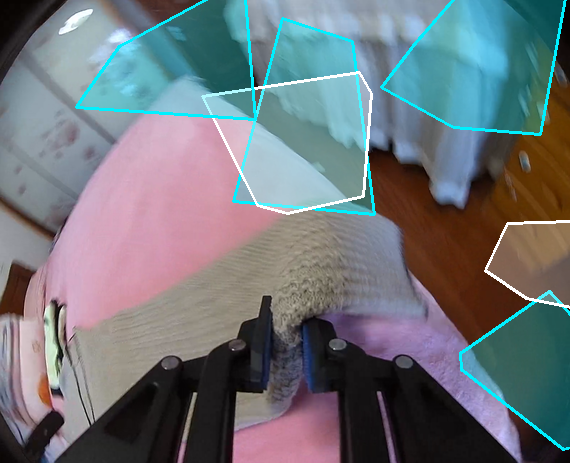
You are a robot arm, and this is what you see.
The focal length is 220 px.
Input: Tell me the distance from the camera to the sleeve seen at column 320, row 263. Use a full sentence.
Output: The sleeve seen at column 320, row 263 is at a depth of 11.4 cm.
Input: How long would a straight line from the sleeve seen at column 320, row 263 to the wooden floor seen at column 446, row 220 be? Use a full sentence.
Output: The direct distance between the sleeve seen at column 320, row 263 and the wooden floor seen at column 446, row 220 works out to 74.2 cm.
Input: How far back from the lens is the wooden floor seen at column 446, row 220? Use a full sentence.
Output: In camera coordinates, the wooden floor seen at column 446, row 220 has a depth of 61.5 cm.
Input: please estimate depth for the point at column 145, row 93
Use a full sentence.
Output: Relative to the camera, the point at column 145, row 93 sits at a depth of 125.5 cm.
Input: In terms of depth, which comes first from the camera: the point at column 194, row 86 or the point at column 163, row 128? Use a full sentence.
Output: From the camera's viewpoint, the closer of the point at column 194, row 86 and the point at column 163, row 128 is the point at column 163, row 128.
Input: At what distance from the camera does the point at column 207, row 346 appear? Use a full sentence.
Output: The distance between the lens and the point at column 207, row 346 is 15.4 cm.
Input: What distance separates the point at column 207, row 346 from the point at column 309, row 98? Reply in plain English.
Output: Straight-line distance, the point at column 207, row 346 to the point at column 309, row 98: 99.6 cm.
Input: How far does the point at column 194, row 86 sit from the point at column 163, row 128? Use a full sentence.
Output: The point at column 194, row 86 lies at a distance from the point at column 163, row 128 of about 27.5 cm.
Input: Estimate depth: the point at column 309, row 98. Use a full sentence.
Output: In this image, the depth of the point at column 309, row 98 is roughly 84.9 cm.
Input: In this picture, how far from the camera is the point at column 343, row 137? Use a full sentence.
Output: The estimated depth of the point at column 343, row 137 from the camera is 83.5 cm.
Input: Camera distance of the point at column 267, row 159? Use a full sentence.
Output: The estimated depth of the point at column 267, row 159 from the camera is 24.8 cm.
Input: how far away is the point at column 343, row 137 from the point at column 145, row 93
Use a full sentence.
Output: In the real scene, the point at column 145, row 93 and the point at column 343, row 137 are separated by 162.4 cm, point to point.
